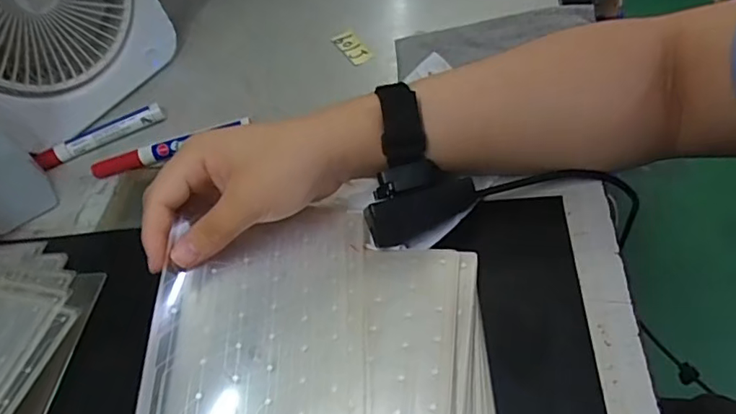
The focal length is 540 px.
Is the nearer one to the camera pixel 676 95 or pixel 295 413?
pixel 295 413

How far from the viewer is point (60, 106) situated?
0.491 metres

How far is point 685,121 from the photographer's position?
12.87 inches

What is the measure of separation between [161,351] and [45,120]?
0.984ft

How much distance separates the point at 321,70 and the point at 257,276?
25.4 cm

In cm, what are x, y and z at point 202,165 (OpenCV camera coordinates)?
(-10.0, -2.5, 32.5)

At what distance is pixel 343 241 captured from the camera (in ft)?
1.146

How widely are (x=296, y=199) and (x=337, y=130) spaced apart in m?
0.049

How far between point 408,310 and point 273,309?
0.081 meters

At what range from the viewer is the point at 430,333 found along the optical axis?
0.299 metres

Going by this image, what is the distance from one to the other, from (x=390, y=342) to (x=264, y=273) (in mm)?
92

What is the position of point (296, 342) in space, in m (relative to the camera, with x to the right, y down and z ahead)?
(-0.041, 0.078, 0.308)

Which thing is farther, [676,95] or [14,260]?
[14,260]

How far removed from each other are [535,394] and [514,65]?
19.4 centimetres

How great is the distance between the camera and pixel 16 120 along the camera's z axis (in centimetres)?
46.8

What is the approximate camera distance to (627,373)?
0.280 meters

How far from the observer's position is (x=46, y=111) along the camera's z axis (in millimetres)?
483

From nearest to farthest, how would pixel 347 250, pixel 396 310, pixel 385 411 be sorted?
pixel 385 411
pixel 396 310
pixel 347 250

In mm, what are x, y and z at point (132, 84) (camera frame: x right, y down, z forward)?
(-232, -121, 531)

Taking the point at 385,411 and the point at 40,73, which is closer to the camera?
the point at 385,411

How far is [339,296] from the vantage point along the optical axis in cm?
32.3

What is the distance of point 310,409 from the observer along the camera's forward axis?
0.284 meters

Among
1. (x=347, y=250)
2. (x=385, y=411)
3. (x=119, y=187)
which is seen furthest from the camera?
(x=119, y=187)
